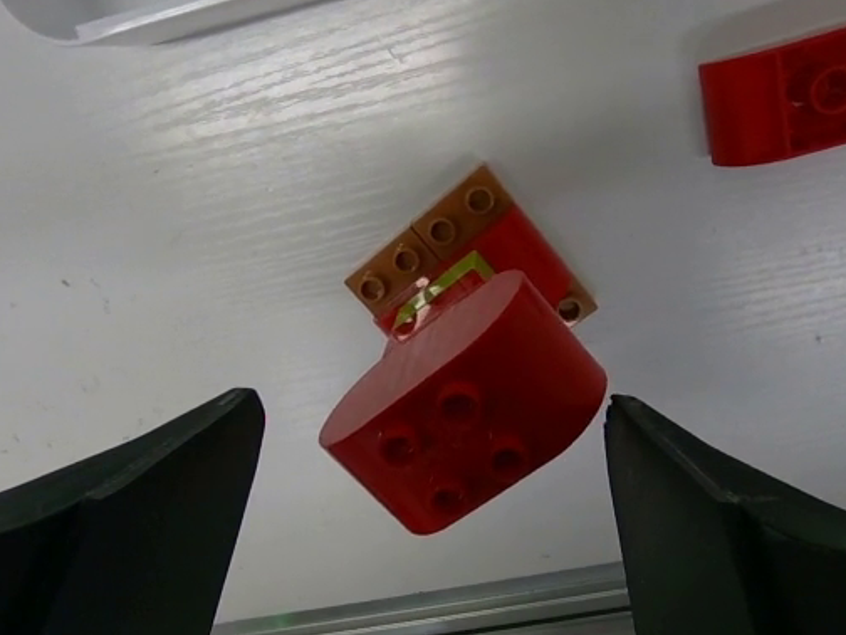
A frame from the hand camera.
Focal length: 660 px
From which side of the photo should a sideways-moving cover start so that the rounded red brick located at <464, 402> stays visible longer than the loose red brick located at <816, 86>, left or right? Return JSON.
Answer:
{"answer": "right"}
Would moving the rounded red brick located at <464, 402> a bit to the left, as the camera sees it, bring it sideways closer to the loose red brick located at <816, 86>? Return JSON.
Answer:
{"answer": "no"}
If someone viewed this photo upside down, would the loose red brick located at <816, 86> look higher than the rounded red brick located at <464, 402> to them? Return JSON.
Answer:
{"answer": "no"}
